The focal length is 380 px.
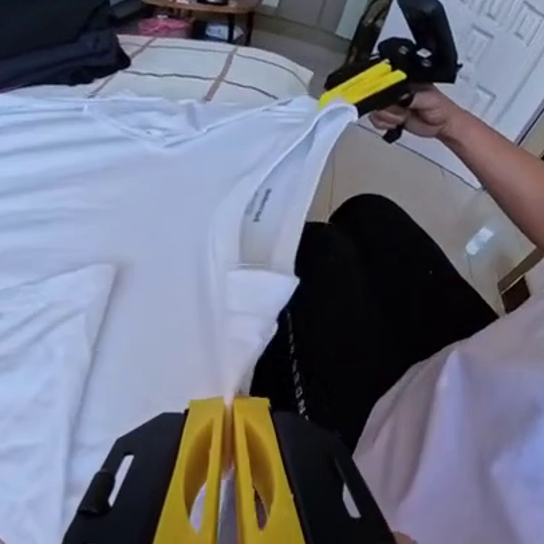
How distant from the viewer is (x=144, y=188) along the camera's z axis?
40.1 centimetres

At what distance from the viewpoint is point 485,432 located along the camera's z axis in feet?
0.84

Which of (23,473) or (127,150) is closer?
(23,473)

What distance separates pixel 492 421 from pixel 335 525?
25.6 centimetres

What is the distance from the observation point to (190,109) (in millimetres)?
533

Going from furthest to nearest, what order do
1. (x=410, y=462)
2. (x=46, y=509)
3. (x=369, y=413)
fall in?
(x=369, y=413) → (x=410, y=462) → (x=46, y=509)

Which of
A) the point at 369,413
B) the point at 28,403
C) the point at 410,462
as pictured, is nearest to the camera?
the point at 28,403

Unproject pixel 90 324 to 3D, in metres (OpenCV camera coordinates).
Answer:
(-0.140, 0.035, 0.270)

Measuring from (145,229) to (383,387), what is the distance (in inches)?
11.51

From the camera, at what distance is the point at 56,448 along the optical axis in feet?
0.67

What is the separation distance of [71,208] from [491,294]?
1.52 m

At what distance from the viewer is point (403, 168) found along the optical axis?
188.5 centimetres

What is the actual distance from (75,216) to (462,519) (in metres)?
0.44

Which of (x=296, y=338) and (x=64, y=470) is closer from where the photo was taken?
(x=64, y=470)

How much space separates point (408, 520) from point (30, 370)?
319mm

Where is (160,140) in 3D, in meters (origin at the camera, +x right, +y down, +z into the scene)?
(-0.130, -0.170, 0.458)

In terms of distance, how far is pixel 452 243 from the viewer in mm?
1579

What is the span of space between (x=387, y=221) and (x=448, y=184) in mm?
1603

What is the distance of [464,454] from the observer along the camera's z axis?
25.6 centimetres

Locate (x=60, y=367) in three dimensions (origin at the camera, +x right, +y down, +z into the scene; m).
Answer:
(-0.155, 0.063, 0.242)

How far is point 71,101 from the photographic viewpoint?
1.707 ft

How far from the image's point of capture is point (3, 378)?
0.23 metres

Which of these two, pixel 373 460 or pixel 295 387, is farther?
pixel 295 387
